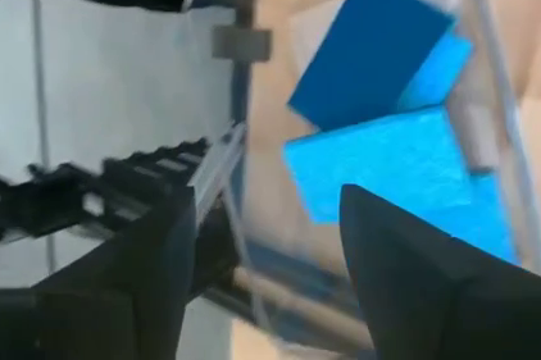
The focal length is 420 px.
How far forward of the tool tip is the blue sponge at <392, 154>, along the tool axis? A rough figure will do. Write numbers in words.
Fourteen centimetres
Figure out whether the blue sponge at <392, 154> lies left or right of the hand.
Right
